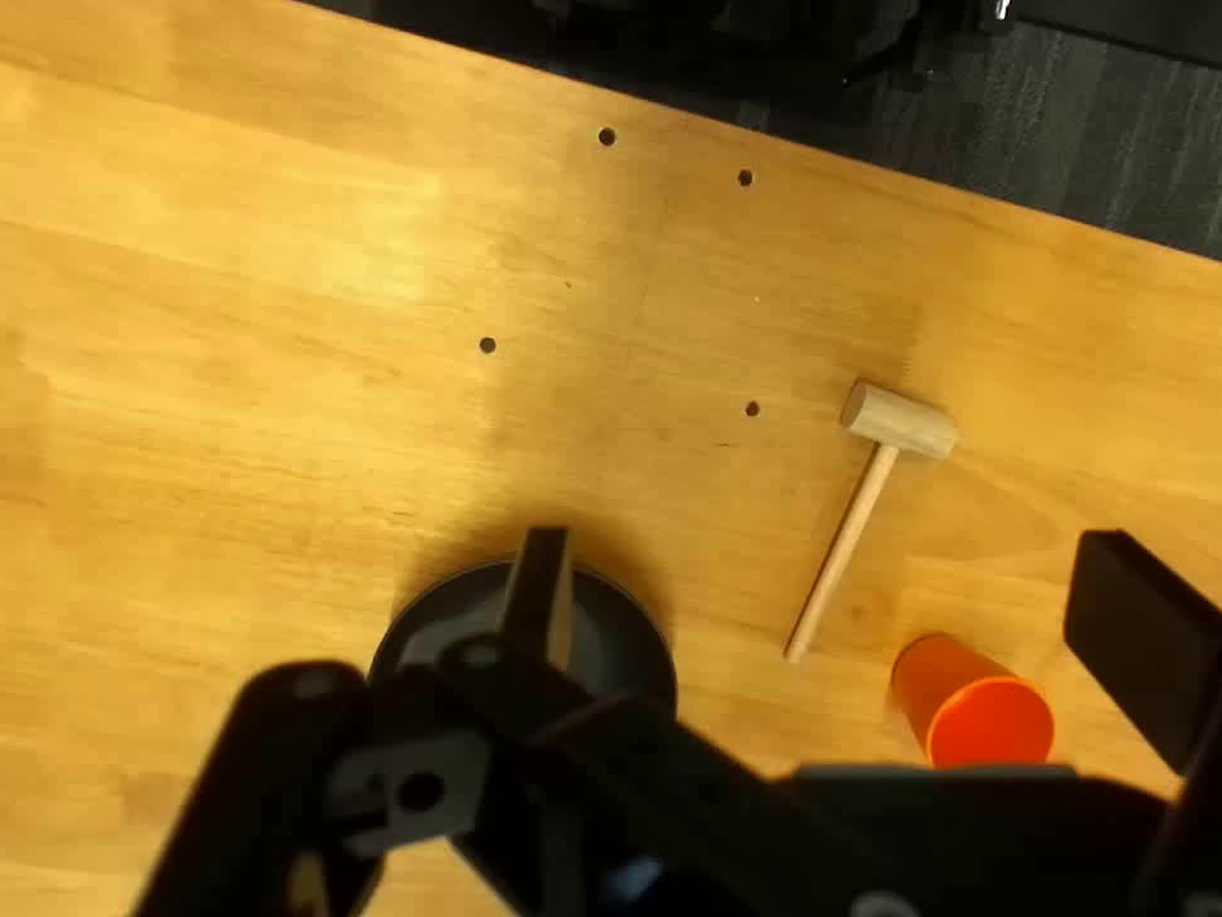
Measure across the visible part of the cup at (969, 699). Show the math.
Real span ~ 8.4 cm
Opposite edges: (897, 702), (1042, 696)
Span in pixels = sqrt((1042 - 897)**2 + (702 - 696)**2) = 145 px
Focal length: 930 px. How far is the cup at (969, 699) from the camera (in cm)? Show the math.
Distance from the camera = focal length * real span / span in pixels = 930 * 8.4 / 145 = 53.9 cm
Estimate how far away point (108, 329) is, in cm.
51.3
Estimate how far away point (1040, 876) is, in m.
0.08
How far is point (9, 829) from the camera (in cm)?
57.8
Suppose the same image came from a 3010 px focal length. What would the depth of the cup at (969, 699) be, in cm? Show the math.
Distance from the camera = focal length * real span / span in pixels = 3010 * 8.4 / 145 = 174.4 cm
